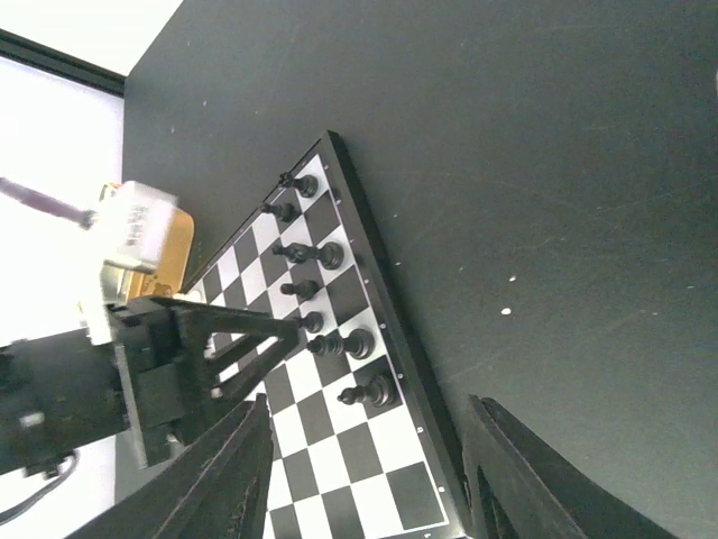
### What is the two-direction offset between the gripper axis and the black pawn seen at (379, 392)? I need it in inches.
Move 0.4 in right and 4.1 in down.

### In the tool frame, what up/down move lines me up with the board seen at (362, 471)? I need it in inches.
Go 6.2 in down.

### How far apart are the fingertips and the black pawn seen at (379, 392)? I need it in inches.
I estimate 6.5 in.

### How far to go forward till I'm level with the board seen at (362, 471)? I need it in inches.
Roughly 4.6 in ahead of the tips.

